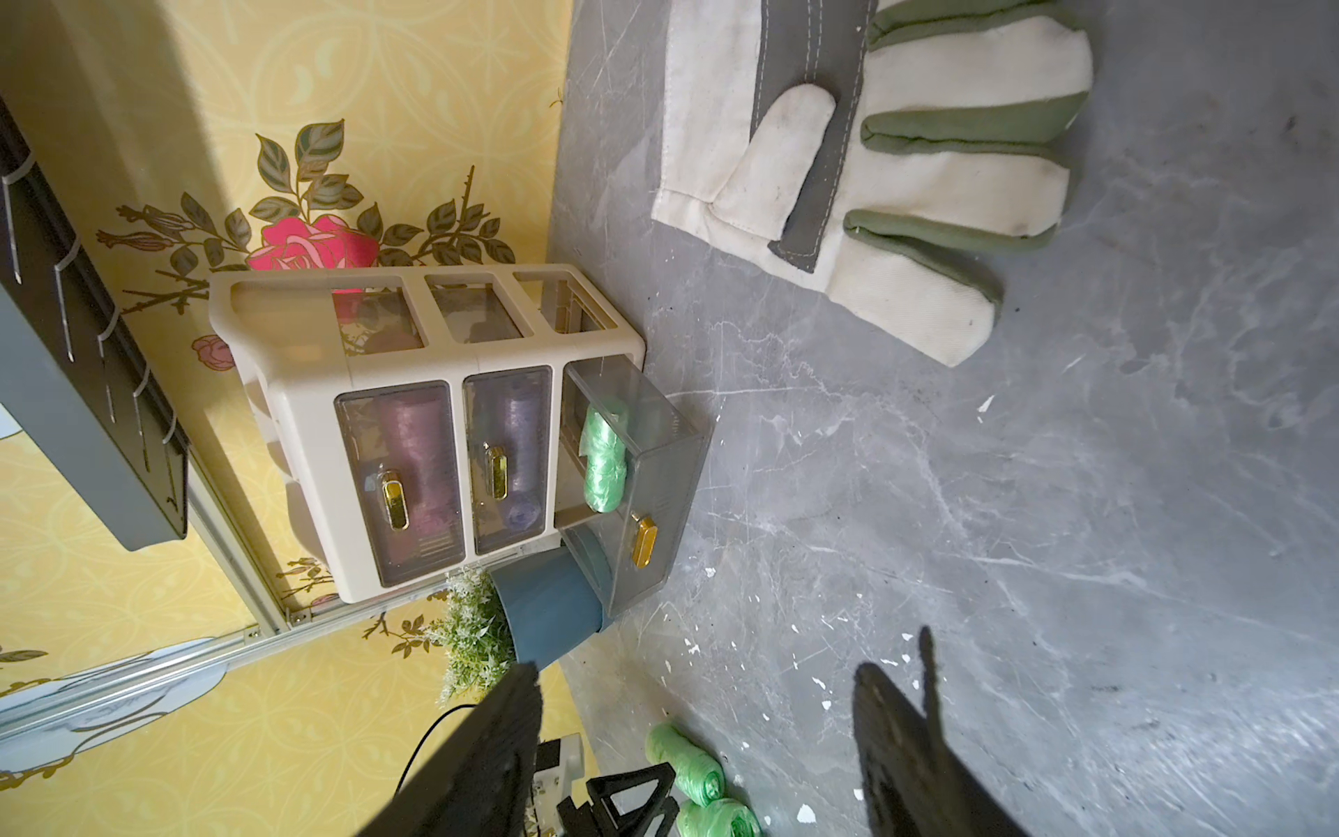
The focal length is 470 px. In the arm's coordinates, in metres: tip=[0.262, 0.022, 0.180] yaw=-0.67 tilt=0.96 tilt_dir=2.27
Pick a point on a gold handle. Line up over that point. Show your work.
Gold handle: at (392, 489)
Spot straight below the gripper: (1038, 475)
Offset right in the image ~ -0.317 m
Offset up in the image ~ -0.070 m
Image right, in the arm's axes = (cos(yaw), sin(yaw)) = (cos(-0.67), sin(-0.67)) = (0.784, -0.621)
Image up, in the arm's axes = (-sin(yaw), cos(yaw)) = (0.621, 0.784)
Move = offset right * image right + offset up * image up = -0.317 * (0.784, -0.621) + (-0.070) * (0.621, 0.784) = (-0.292, 0.142) m
New position = tip + move = (0.262, 0.022) + (-0.292, 0.142) = (-0.030, 0.164) m
Length of the move = sqrt((-0.292)**2 + 0.142**2) = 0.325 m
Lined up already (within 0.02 m)? 0.325 >= 0.02, so no
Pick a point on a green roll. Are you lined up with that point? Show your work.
Green roll: at (699, 777)
Spot straight below the gripper: (1038, 475)
Offset right in the image ~ -0.198 m
Offset up in the image ~ -0.349 m
Image right, in the arm's axes = (cos(yaw), sin(yaw)) = (cos(-0.67), sin(-0.67)) = (0.784, -0.621)
Image up, in the arm's axes = (-sin(yaw), cos(yaw)) = (0.621, 0.784)
Move = offset right * image right + offset up * image up = -0.198 * (0.784, -0.621) + (-0.349) * (0.621, 0.784) = (-0.372, -0.151) m
New position = tip + move = (0.262, 0.022) + (-0.372, -0.151) = (-0.110, -0.129) m
Length of the move = sqrt((-0.372)**2 + (-0.151)**2) = 0.401 m
Lined up (within 0.02 m)? 0.401 >= 0.02, so no
